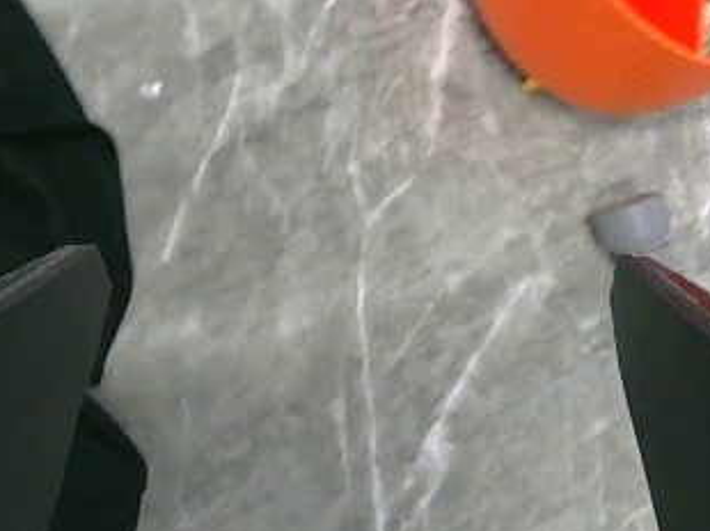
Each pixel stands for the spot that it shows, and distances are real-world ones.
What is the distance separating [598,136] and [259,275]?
17.9cm

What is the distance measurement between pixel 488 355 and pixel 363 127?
0.110 meters

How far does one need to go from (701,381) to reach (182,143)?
0.270 metres

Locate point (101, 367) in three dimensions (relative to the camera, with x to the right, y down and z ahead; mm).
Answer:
(-87, 35, 319)

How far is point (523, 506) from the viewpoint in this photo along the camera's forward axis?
37.9 centimetres

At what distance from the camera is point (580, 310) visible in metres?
0.402

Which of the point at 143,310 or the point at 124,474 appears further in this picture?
the point at 143,310

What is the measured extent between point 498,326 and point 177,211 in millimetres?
143

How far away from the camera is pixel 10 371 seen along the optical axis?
0.117 metres

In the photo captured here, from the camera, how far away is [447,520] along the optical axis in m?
0.367

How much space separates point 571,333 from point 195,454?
17.0 cm

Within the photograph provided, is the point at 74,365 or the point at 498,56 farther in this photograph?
the point at 498,56

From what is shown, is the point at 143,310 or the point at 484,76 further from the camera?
the point at 484,76

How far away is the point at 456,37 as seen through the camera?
0.398 m

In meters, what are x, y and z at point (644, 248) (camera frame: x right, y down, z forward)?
(0.127, -0.008, 0.388)

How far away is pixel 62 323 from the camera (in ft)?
0.442

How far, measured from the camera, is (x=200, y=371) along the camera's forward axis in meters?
0.340

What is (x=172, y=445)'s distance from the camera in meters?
0.333

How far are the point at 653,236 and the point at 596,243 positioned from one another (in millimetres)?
31

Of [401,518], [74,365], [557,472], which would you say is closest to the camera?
[74,365]

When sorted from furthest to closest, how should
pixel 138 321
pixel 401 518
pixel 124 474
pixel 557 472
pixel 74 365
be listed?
pixel 557 472 → pixel 401 518 → pixel 138 321 → pixel 124 474 → pixel 74 365

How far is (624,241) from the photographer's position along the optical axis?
389 millimetres

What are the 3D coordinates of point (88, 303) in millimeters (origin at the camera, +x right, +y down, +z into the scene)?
(-42, 6, 145)
